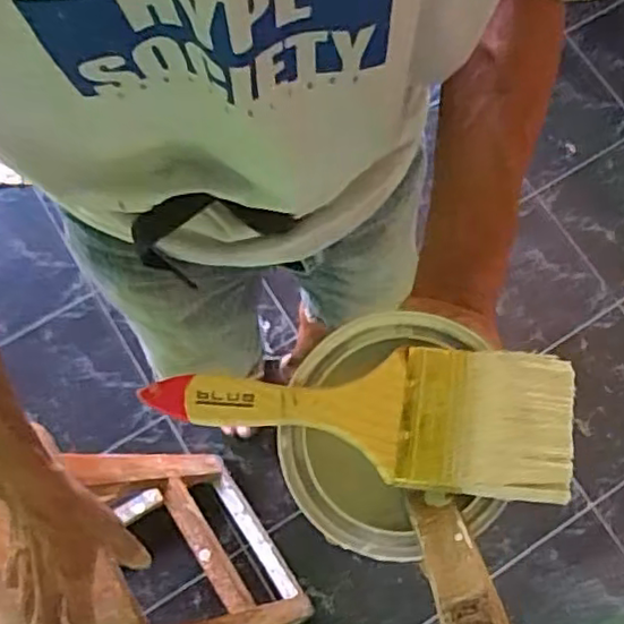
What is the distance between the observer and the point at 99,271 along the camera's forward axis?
2.106 ft

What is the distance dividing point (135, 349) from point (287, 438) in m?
1.22

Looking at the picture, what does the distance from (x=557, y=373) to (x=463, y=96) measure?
0.22 meters

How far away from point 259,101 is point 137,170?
0.13 metres

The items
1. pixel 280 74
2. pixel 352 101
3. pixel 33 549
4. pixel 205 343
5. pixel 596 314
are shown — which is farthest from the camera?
pixel 596 314

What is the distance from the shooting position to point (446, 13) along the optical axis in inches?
14.23

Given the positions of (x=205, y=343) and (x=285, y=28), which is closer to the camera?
(x=285, y=28)

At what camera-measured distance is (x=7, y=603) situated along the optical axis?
66.7 centimetres

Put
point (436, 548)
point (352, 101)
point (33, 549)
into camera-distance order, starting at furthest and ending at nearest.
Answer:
1. point (33, 549)
2. point (352, 101)
3. point (436, 548)

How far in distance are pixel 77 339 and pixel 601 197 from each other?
1.15 m

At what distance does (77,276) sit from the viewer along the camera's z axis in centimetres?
152.3

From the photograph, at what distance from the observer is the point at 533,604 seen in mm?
1295

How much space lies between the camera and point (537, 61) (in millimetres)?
431

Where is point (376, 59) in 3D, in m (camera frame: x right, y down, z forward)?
(0.031, -0.116, 0.336)

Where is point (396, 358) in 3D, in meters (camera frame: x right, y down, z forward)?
(0.036, 0.020, 0.297)

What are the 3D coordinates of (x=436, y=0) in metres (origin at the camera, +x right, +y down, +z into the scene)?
(0.061, -0.148, 0.345)

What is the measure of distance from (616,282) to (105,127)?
1.30 meters

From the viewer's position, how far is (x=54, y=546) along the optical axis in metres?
0.57

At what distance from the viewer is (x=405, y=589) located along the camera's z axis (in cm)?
148.1

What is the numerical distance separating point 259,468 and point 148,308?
30.86 inches

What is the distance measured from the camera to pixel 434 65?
16.03 inches

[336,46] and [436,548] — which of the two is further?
[336,46]

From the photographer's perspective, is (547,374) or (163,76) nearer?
(547,374)
